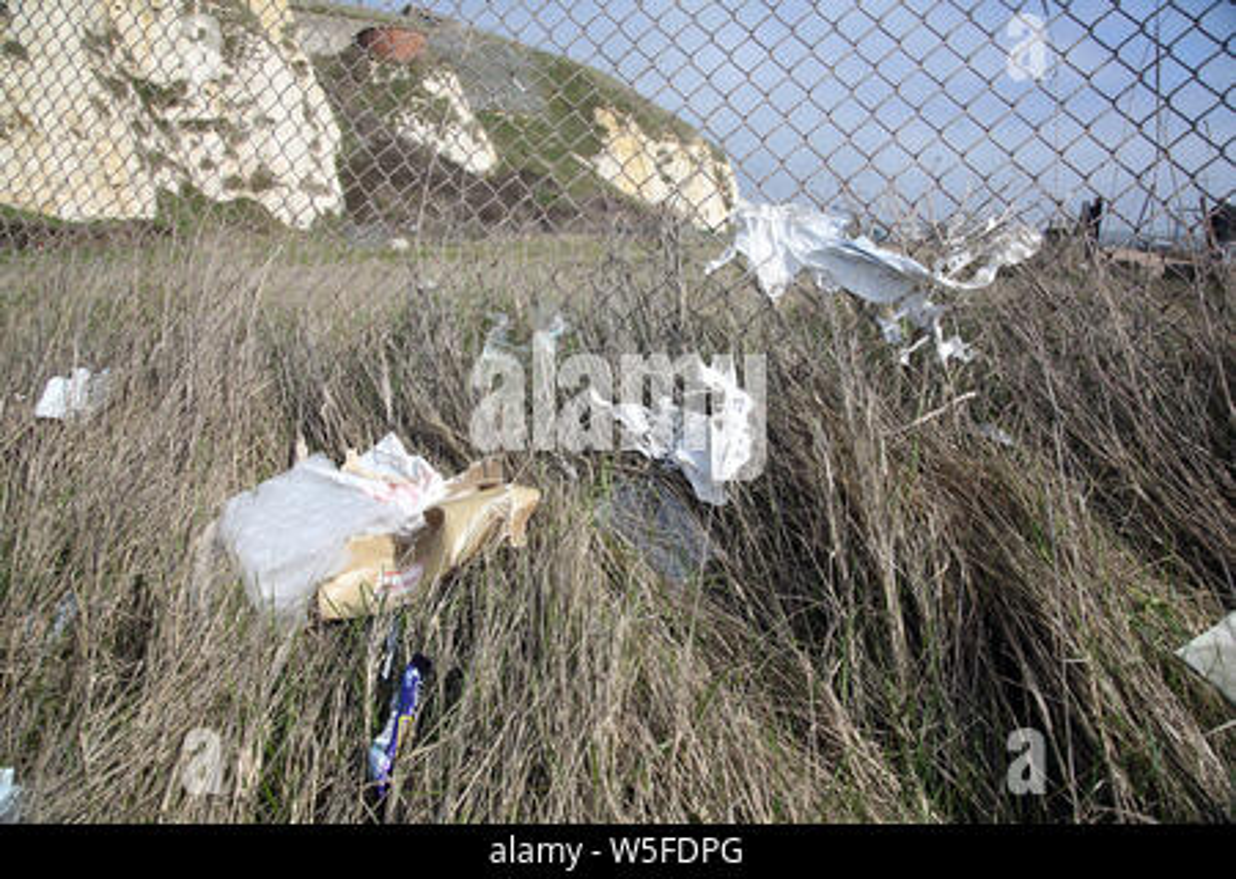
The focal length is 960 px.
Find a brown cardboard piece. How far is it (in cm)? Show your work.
Pixel: (432, 542)
Opposite edges: (319, 608), (536, 490)
Size in the image = sqrt((536 - 319)^2 + (608 - 490)^2) = 247 px
Actual size ≈ 31.2 cm
Distance from the camera = focal length * actual size / size in the image = 960 * 31.2 / 247 = 121.3 cm
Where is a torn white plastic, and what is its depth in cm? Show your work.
Pixel: (869, 265)
Opposite edges: (726, 248), (1034, 254)
Size in the image = sqrt((1034 - 726)^2 + (254 - 248)^2) = 308 px
Actual size ≈ 44.6 cm
Distance from the camera = focal length * actual size / size in the image = 960 * 44.6 / 308 = 139.0 cm
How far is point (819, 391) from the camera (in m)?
1.314
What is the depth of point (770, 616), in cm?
116.2
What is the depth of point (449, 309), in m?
1.617
